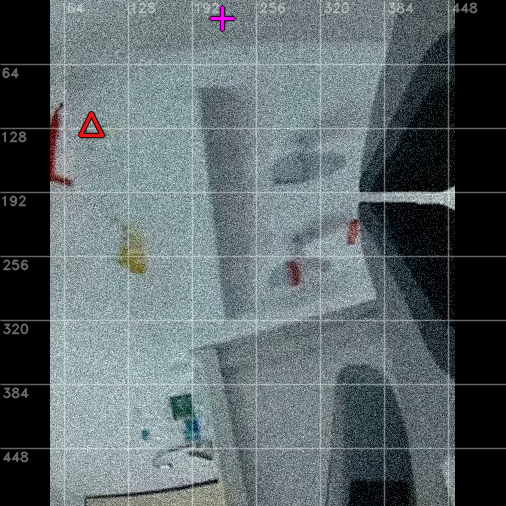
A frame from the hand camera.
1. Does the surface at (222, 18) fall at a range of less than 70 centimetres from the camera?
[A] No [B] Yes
B
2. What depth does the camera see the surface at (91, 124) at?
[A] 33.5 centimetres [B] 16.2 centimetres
B
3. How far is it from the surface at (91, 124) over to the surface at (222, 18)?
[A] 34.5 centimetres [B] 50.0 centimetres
A
